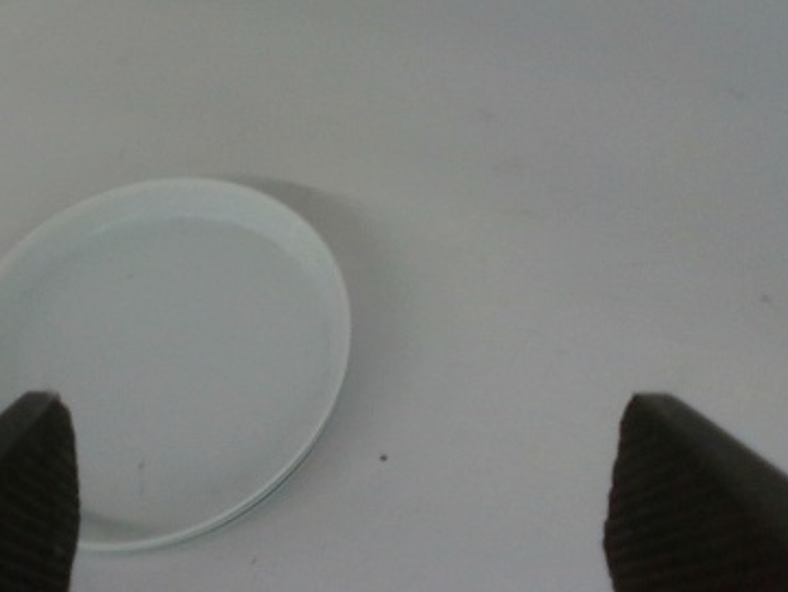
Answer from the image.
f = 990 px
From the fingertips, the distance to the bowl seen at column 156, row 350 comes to 14.5 inches.
